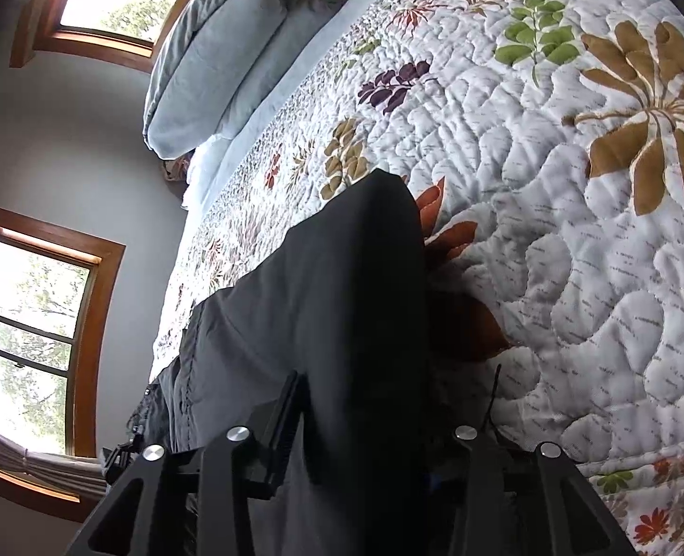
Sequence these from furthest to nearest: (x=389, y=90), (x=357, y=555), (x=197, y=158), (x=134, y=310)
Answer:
(x=134, y=310)
(x=197, y=158)
(x=389, y=90)
(x=357, y=555)

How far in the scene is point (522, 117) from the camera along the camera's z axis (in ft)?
0.345

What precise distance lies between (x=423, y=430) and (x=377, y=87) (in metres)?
0.266

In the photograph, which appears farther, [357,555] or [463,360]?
[463,360]

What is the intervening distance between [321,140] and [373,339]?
257 millimetres

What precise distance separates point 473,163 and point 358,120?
14.5 centimetres

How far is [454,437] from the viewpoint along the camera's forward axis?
0.230 feet

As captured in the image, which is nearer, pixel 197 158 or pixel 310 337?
pixel 310 337

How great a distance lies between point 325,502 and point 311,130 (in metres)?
0.380

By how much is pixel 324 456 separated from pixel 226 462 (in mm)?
34

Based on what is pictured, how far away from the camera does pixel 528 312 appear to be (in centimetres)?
9.0

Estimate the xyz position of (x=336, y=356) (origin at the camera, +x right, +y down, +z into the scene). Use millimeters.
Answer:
(-2, 25, 92)

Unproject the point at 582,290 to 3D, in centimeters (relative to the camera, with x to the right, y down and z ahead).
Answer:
(8.0, 0.2, 7.4)

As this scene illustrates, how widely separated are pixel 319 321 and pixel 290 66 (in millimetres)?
881

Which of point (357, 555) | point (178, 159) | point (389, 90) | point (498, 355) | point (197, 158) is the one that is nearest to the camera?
point (357, 555)

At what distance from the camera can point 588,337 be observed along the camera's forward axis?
0.068m

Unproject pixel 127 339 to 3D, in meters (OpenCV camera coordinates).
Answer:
(-1.271, 0.329, 1.366)

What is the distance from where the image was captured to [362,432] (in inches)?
3.13

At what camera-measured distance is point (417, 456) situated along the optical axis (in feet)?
0.247

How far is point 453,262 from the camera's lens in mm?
123

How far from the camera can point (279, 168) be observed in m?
0.429

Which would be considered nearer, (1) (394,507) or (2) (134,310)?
(1) (394,507)

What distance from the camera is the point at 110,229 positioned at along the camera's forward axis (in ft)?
4.879
